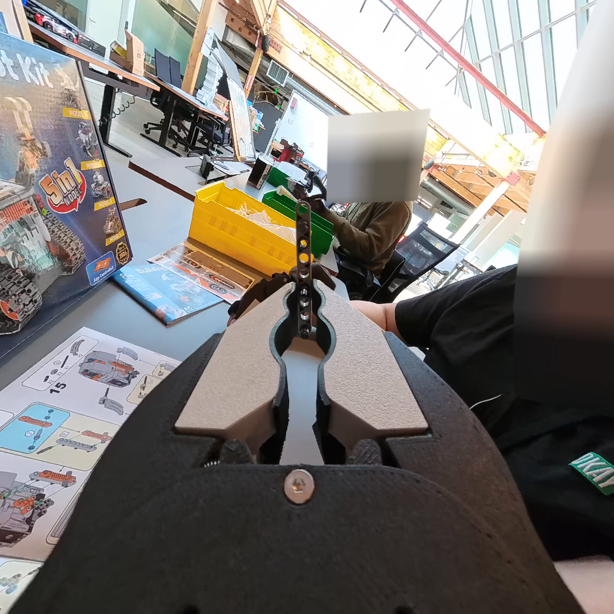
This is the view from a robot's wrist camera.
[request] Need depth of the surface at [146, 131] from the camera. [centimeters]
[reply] 391.6 cm.
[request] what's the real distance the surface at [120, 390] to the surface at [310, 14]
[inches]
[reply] Estimated: 272.8 in.
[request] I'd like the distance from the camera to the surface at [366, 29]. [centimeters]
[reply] It's about 472.2 cm away.
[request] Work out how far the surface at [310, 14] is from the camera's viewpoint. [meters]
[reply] Estimated at 4.645 m.
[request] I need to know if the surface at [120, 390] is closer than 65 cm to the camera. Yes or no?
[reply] Yes.
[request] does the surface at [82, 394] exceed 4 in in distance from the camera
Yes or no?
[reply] Yes.
